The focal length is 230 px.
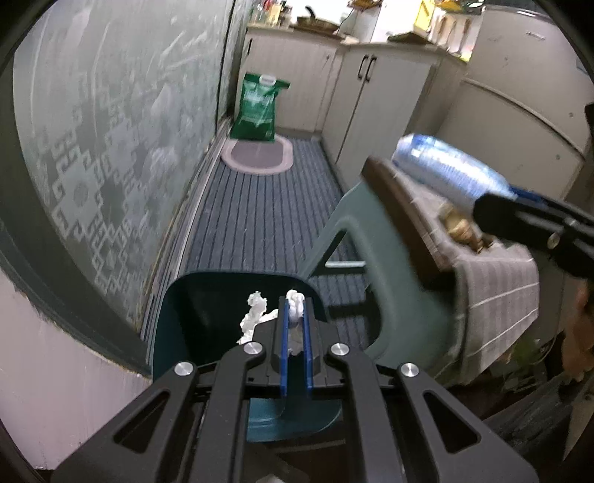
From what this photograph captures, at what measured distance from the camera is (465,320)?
135 millimetres

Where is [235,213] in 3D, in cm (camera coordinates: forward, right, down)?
(80.4, -21.5, -11.8)

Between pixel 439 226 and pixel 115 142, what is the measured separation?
410 millimetres

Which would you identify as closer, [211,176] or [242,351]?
[242,351]

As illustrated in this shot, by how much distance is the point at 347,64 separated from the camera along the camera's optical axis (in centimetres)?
94.2

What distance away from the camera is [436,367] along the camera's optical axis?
15.0 cm

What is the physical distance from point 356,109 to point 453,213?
34.99 inches

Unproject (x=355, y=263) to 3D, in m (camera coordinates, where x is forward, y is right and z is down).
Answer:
(0.539, 0.147, 0.043)

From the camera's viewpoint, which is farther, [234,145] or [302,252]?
[234,145]

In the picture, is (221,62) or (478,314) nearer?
(478,314)

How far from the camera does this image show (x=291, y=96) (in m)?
1.185

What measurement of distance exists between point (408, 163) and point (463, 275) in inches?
4.32

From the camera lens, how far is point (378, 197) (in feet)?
0.779

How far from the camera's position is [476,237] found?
0.602 ft

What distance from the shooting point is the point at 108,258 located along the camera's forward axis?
24.7 cm

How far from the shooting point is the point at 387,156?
649 millimetres

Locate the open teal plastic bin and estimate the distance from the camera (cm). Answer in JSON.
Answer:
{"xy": [178, 320], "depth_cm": 30.3}

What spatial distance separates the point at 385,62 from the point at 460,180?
88.7 centimetres
